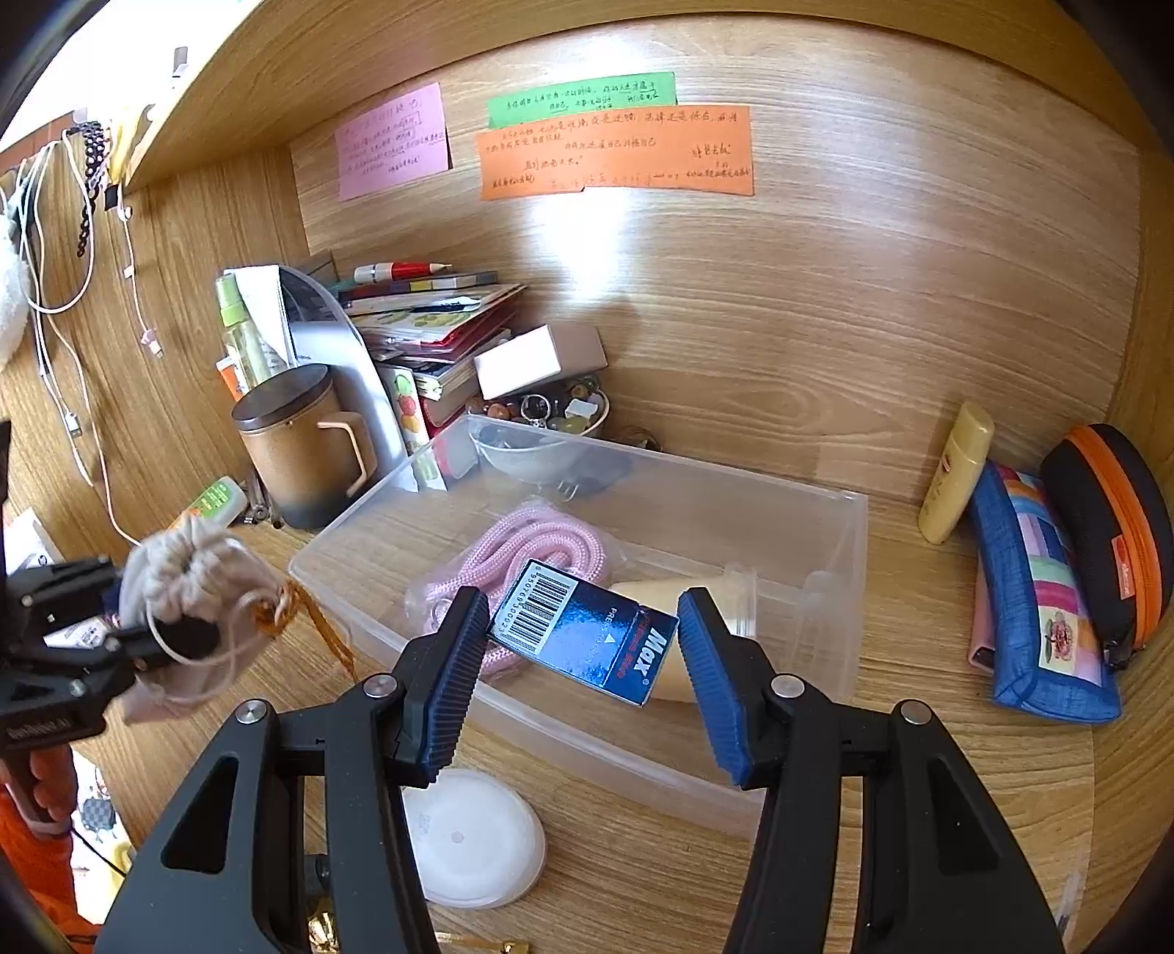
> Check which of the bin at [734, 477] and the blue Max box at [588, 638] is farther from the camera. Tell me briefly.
The bin is the farther one.
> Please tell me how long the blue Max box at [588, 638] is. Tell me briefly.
It comes to about 1.8 inches.
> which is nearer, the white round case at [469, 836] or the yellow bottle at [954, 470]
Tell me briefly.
Should be the white round case.
